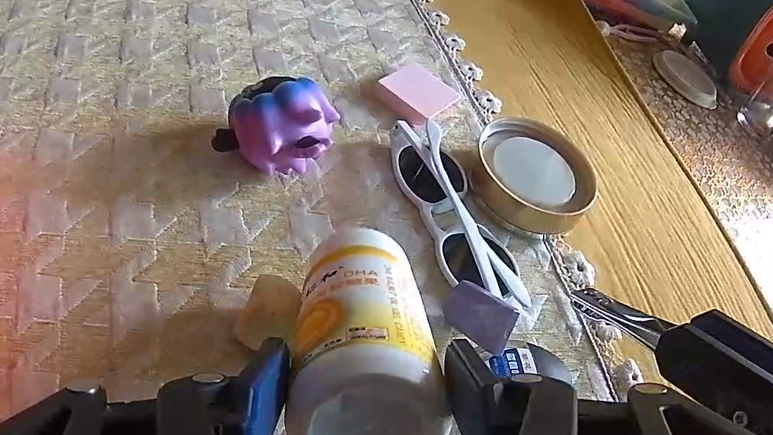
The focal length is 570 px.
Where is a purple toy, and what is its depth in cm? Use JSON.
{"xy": [282, 119], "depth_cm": 26.2}
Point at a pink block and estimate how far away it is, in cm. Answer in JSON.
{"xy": [413, 92], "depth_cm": 35.3}
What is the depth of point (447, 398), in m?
0.124
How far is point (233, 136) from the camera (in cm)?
27.2
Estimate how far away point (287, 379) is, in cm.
12.8
